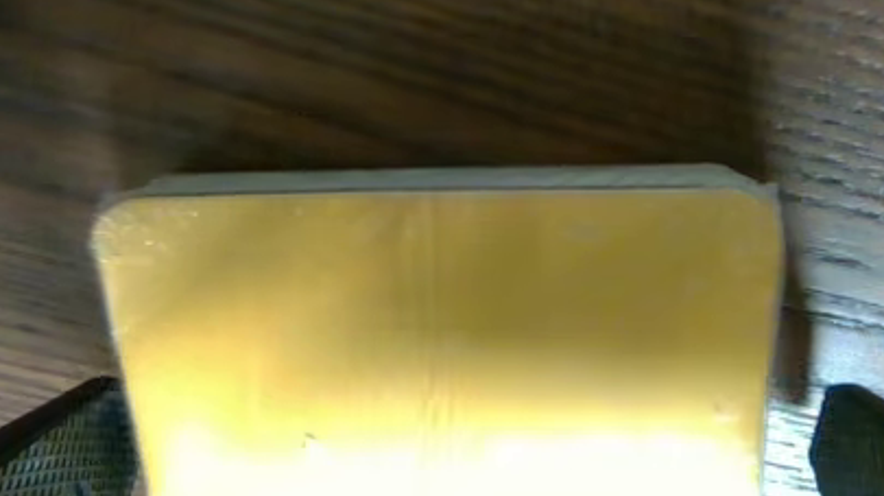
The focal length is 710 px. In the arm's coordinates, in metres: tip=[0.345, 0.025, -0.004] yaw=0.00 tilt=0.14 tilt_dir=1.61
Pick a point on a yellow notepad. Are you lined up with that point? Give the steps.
Yellow notepad: at (448, 352)
Spot straight below the gripper: (476, 413)
Error right in the image ≈ -0.003 m
Error up in the image ≈ 0.014 m
Image right, in the arm's axes = (cos(yaw), sin(yaw)) = (cos(0.00), sin(0.00)) = (1.000, 0.000)
Image up, in the arm's axes = (-sin(yaw), cos(yaw)) = (0.000, 1.000)
Move = error right · image right + error up · image up = -0.003 · (1.000, 0.000) + 0.014 · (0.000, 1.000) = (-0.003, 0.014) m
New position = tip + move = (0.345, 0.025) + (-0.003, 0.014) = (0.342, 0.039) m
Distance to move = √((-0.003)² + 0.014²) = 0.014 m
Lined up (within 0.02 m)? 0.014 < 0.02, so yes
